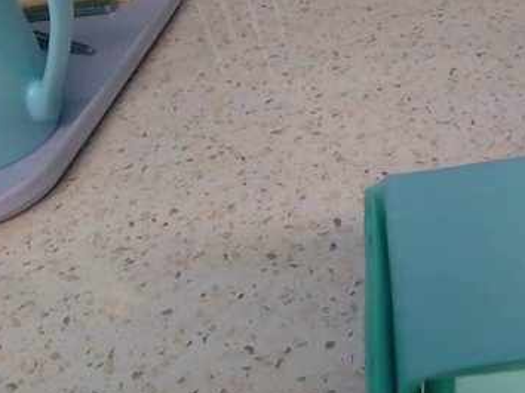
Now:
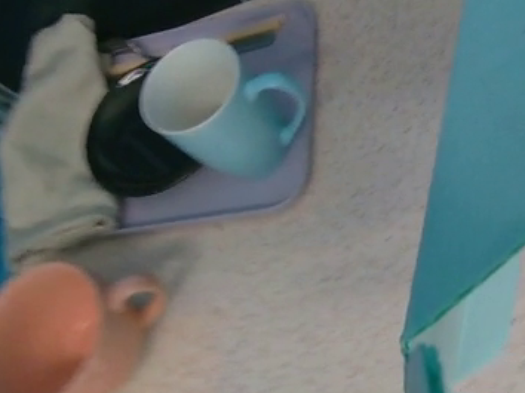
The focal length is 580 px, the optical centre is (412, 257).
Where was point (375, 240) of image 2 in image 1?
[139, 313]
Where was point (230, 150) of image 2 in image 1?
out of view
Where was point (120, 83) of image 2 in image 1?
out of view
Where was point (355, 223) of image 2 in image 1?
[112, 272]
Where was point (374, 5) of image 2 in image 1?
out of view
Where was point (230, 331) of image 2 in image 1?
out of view
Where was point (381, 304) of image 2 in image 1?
out of view
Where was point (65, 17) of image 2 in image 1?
out of view
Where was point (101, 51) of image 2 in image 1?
out of view
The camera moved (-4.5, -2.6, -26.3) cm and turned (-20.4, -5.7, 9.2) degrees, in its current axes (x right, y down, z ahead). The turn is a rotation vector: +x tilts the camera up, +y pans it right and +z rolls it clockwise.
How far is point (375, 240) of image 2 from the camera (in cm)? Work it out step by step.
In image 1: (139, 313)
Lens distortion: small
Corrected for the turn = (139, 313) rotated by (20.4, 5.7, -9.2) degrees = (198, 144)
Parallax in x = 198 - 375 = -177 px
Pixels from centre = 198 - 412 = -214 px
Depth = (focal length * move right - pixels from centre * move ahead) / parallax = (580 * (-4.5) - (-214) * (-26.3)) / (-177) = (-2610 - 5628.2) / (-177) = -8238.2 / (-177) = 46.5 cm
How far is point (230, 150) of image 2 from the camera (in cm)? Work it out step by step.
In image 1: out of view, so can't triangulate
Depth by eye: about 44.7 cm
